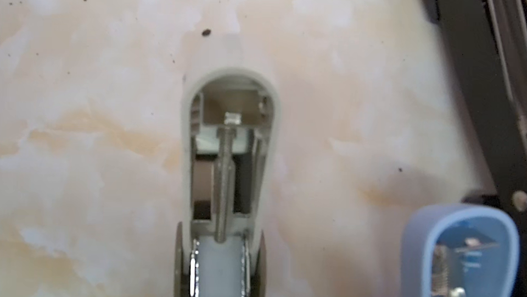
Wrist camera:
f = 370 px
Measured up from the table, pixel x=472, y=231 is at 4.3 centimeters.
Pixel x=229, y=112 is 6.2 centimeters above the table.
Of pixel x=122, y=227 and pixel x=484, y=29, pixel x=122, y=227 is lower.
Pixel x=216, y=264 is 2.2 centimeters above the table.
